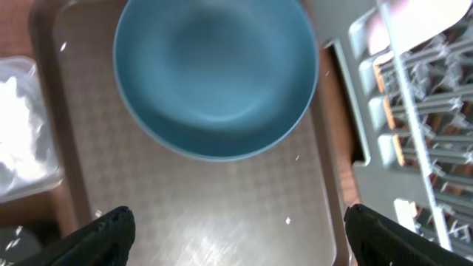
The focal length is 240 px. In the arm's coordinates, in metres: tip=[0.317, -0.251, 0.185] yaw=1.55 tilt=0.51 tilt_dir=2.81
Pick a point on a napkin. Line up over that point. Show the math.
Napkin: pixel (18, 133)
Going straight down, the gripper lands at: (210, 166)
Gap right in the picture ≈ -0.184 m
Gap up in the picture ≈ 0.035 m
Picture right, in the arm's axes = (cos(yaw), sin(yaw)) = (cos(1.55), sin(1.55)) = (0.021, 1.000)
Picture up, in the arm's axes = (-sin(yaw), cos(yaw)) = (-1.000, 0.021)
Move = gap right · picture right + gap up · picture up = -0.184 · (0.021, 1.000) + 0.035 · (-1.000, 0.021) = (-0.039, -0.183) m
New position = tip + move = (0.317, -0.251) + (-0.039, -0.183) = (0.278, -0.434) m
Length of the move = √((-0.039)² + (-0.183)²) = 0.187 m
Lined up already (within 0.02 m)? 0.187 ≥ 0.02, so no
